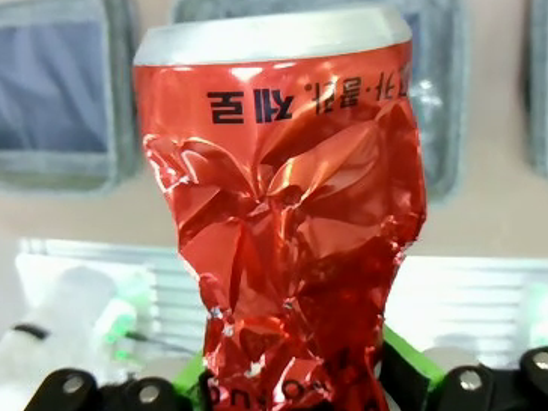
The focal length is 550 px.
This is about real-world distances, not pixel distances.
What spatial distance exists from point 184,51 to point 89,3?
0.56 m

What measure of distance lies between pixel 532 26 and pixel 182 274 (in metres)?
0.61

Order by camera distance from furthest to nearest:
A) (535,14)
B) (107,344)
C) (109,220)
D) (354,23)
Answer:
(107,344)
(109,220)
(535,14)
(354,23)

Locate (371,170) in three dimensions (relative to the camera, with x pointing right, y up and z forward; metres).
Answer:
(0.018, 0.006, 0.103)

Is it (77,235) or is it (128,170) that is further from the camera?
(77,235)

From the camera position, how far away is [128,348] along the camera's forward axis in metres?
0.86

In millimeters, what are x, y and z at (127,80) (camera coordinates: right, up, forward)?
(-162, 136, 581)

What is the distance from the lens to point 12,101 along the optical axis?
0.64 m

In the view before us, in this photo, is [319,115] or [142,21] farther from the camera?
[142,21]

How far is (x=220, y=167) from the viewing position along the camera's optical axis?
10.0 cm

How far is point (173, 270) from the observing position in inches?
33.38

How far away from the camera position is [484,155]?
58.3 cm

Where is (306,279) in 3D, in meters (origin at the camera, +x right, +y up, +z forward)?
(0.006, -0.014, 0.105)

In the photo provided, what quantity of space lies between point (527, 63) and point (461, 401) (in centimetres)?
53.7

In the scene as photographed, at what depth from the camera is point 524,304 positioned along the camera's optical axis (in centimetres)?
78.6

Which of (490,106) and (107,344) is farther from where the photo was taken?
(107,344)

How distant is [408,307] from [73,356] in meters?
0.51

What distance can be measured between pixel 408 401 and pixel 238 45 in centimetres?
8.3

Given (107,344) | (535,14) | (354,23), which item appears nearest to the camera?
(354,23)

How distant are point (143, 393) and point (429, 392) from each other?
0.06 m

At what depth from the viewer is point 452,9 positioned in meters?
0.48

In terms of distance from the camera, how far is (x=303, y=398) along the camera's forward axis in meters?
0.11

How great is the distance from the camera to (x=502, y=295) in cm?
79.2
